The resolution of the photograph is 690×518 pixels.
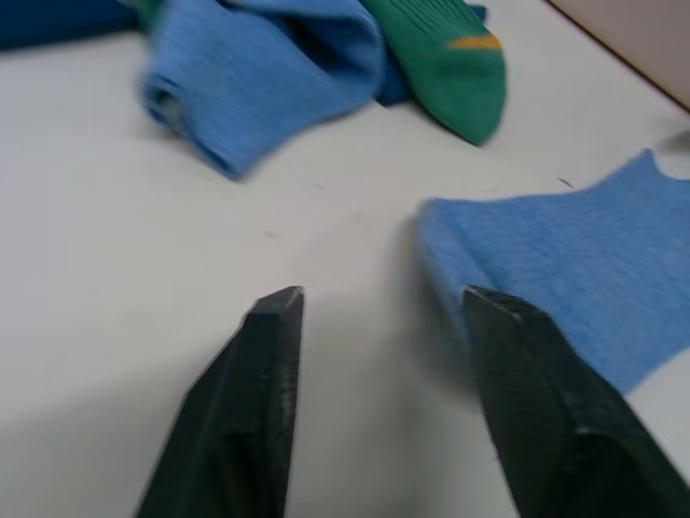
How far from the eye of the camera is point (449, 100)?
0.193 m

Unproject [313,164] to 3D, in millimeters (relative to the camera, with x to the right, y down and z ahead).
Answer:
(-12, -34, 158)

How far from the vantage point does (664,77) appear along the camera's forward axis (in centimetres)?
30.6

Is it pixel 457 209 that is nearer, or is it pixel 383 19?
pixel 457 209

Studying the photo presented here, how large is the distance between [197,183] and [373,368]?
79 mm

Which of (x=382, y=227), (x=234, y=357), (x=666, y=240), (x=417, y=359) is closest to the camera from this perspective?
(x=234, y=357)

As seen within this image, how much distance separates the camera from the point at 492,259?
0.129 meters

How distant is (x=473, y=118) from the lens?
0.641 ft

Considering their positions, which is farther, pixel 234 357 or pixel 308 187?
pixel 308 187

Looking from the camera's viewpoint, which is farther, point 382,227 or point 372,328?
point 382,227

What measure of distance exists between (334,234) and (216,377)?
0.080 metres

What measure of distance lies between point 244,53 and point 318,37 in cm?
3.9

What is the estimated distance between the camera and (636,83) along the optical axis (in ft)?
1.014

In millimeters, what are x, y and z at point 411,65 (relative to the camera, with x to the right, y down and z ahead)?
(29, -85, 189)

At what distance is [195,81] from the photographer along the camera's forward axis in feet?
0.438

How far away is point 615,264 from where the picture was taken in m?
0.160

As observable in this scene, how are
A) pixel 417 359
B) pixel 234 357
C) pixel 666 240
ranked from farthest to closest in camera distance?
pixel 666 240, pixel 417 359, pixel 234 357

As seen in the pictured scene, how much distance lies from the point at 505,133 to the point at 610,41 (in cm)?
19.5

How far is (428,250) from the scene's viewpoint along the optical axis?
0.125 meters

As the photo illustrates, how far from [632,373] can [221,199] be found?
0.462 feet

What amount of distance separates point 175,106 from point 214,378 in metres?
0.098

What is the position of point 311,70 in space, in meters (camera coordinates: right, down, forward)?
(-0.014, -0.073, 0.168)

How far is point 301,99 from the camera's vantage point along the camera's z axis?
16.6cm
